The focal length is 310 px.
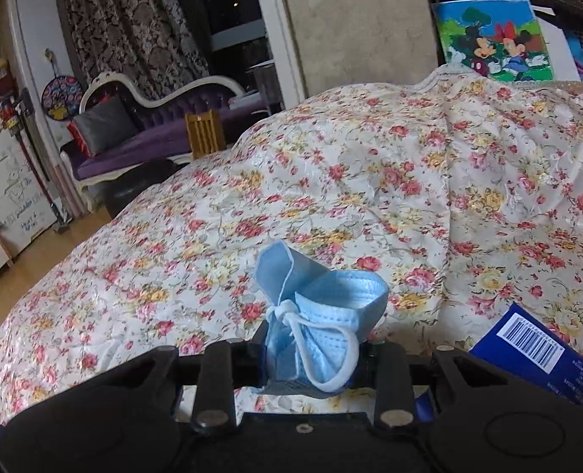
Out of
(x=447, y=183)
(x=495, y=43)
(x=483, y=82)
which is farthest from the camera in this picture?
(x=495, y=43)

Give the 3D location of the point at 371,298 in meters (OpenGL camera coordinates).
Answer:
(0.029, -0.023, -0.113)

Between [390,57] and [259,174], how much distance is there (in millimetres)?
412

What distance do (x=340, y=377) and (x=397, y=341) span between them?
145 millimetres

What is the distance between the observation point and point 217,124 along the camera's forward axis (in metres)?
1.031

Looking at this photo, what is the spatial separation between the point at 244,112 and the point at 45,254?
1.713m

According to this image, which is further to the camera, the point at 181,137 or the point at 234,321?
the point at 181,137

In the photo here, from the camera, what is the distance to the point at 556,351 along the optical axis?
109 millimetres

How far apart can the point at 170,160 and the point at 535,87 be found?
136.6 cm

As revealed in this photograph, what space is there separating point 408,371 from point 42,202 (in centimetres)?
282.6

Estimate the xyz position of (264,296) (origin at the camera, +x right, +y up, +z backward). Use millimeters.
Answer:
(-27, -58, -299)

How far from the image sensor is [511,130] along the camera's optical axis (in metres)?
0.338

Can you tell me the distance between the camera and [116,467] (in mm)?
36

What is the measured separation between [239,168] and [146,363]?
47.2cm

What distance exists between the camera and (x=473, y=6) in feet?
1.517

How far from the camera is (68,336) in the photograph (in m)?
0.324

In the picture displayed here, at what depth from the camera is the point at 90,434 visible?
4.2 centimetres

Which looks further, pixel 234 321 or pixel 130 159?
pixel 130 159

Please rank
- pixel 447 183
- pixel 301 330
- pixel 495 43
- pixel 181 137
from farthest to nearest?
pixel 181 137, pixel 495 43, pixel 447 183, pixel 301 330

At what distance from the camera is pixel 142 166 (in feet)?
4.395

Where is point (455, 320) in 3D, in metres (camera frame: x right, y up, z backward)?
(0.125, -0.063, -0.212)

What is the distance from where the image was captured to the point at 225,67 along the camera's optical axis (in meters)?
1.711

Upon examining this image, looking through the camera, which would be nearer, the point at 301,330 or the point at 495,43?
the point at 301,330
